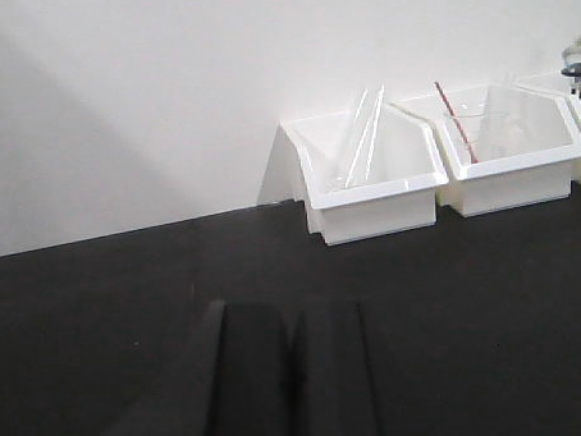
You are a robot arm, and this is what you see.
[request] How far back from the lens is pixel <561, 78>?
[reply] 89.1 cm
[request] How far back from the lens is pixel <458, 435>?
[reply] 39.5 cm
[request] How far back from the lens is pixel <307, 7>?
[reply] 83.9 cm
[request] How far back from the lens is pixel <480, 100>?
[reply] 90.2 cm
[request] How far back from the lens is pixel <182, 423>?
[reply] 8.1 cm
[request] How far back from the lens is pixel <165, 77>?
[reply] 84.2 cm
[request] From this vantage point, how far off is pixel <141, 151>?
[reply] 86.8 cm
